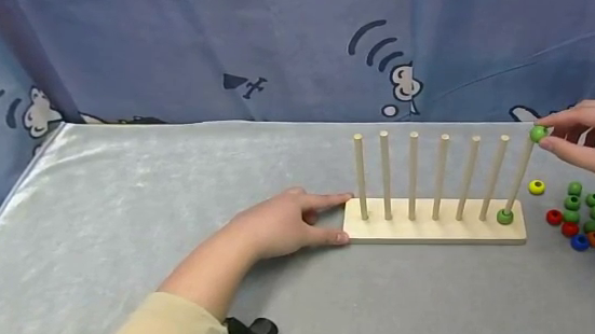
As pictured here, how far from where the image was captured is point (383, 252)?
58.9 centimetres

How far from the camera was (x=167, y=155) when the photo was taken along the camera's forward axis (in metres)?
0.73

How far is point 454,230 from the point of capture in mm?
574

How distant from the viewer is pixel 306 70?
2.201 ft

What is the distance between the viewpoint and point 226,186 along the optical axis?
68.5 cm

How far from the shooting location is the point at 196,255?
1.651ft

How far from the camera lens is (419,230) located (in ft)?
1.91

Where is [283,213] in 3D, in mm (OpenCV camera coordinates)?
(-12, 53, 555)

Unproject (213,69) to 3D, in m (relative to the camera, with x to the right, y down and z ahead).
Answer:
(-0.098, -0.132, 0.660)

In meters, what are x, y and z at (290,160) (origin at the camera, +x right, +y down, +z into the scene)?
(-0.008, -0.010, 0.696)

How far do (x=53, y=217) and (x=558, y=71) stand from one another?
2.110 feet

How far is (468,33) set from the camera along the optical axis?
0.58 m

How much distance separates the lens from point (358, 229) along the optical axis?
59.7 centimetres

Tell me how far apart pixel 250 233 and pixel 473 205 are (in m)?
0.25

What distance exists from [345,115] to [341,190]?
0.15 m
